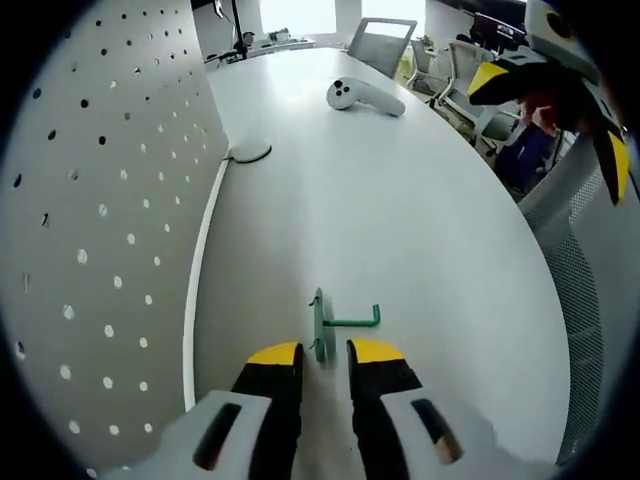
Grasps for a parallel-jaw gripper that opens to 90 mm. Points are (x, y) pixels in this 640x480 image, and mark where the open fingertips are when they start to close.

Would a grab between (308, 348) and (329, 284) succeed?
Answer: No

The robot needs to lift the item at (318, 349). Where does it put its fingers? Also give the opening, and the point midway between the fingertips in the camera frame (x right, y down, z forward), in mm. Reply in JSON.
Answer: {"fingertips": [[297, 325], [342, 324]], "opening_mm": 29, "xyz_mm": [-2, 51, 127]}

